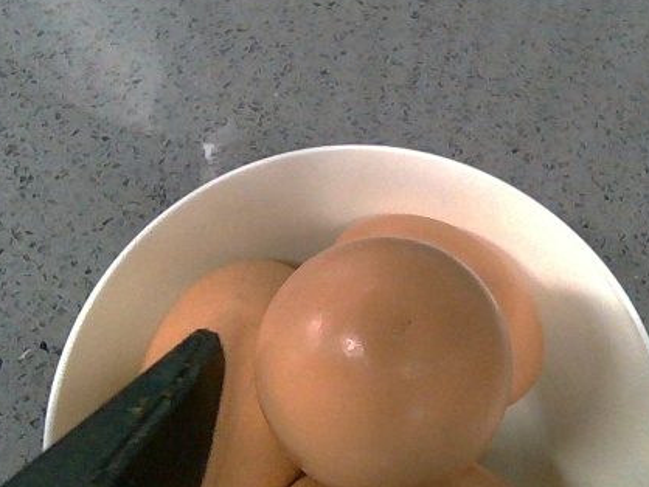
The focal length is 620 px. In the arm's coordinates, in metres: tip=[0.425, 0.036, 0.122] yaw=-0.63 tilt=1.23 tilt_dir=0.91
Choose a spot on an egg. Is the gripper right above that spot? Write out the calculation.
Egg: pixel (384, 349)
Going straight down, the gripper lands at: (442, 348)
Error right in the picture: about -0.010 m
Error up in the picture: about -0.006 m
Picture right, in the arm's axes = (cos(yaw), sin(yaw)) = (cos(-0.63), sin(-0.63)) = (0.808, -0.589)
Picture up, in the arm's axes = (-sin(yaw), cos(yaw)) = (0.589, 0.808)
Move = error right * picture right + error up * picture up = -0.010 * (0.808, -0.589) + (-0.006) * (0.589, 0.808) = (-0.012, 0.001) m
New position = tip + move = (0.425, 0.036) + (-0.012, 0.001) = (0.413, 0.037) m
Distance to move = sqrt((-0.012)^2 + 0.001^2) = 0.012 m
Lined up (within 0.02 m)? 0.012 < 0.02, so yes
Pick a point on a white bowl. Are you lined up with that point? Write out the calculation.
White bowl: pixel (584, 449)
Going straight down, the gripper lands at: (442, 348)
Error right in the picture: about 0.036 m
Error up in the picture: about -0.001 m
Picture right, in the arm's axes = (cos(yaw), sin(yaw)) = (cos(-0.63), sin(-0.63)) = (0.808, -0.589)
Picture up, in the arm's axes = (-sin(yaw), cos(yaw)) = (0.589, 0.808)
Move = error right * picture right + error up * picture up = 0.036 * (0.808, -0.589) + (-0.001) * (0.589, 0.808) = (0.028, -0.022) m
New position = tip + move = (0.425, 0.036) + (0.028, -0.022) = (0.453, 0.014) m
Distance to move = sqrt(0.028^2 + (-0.022)^2) = 0.036 m
Lined up (within 0.02 m)? 0.036 >= 0.02, so no
